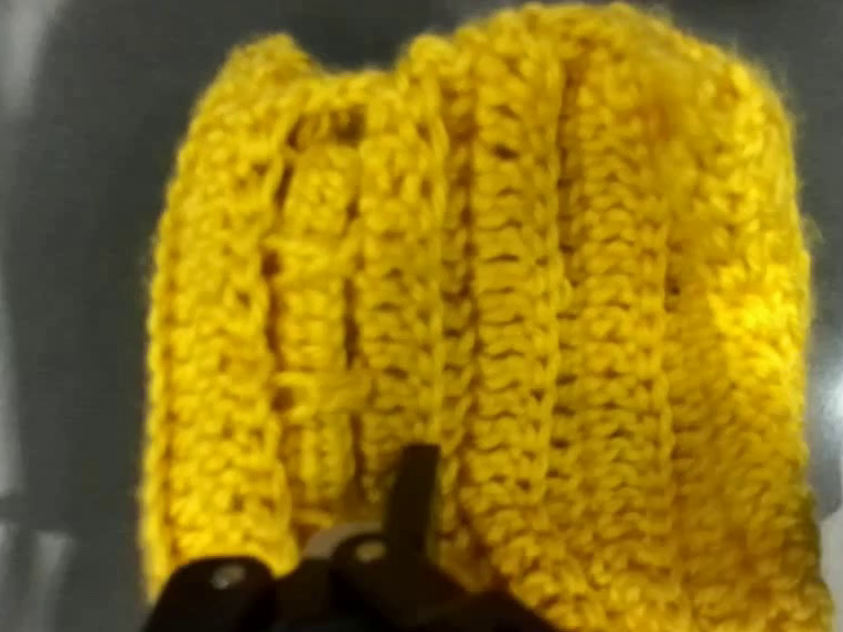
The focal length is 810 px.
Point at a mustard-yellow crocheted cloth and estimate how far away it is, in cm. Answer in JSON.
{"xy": [518, 331], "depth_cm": 15.8}
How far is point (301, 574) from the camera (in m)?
0.118
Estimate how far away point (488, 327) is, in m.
0.158
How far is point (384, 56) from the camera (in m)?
0.199
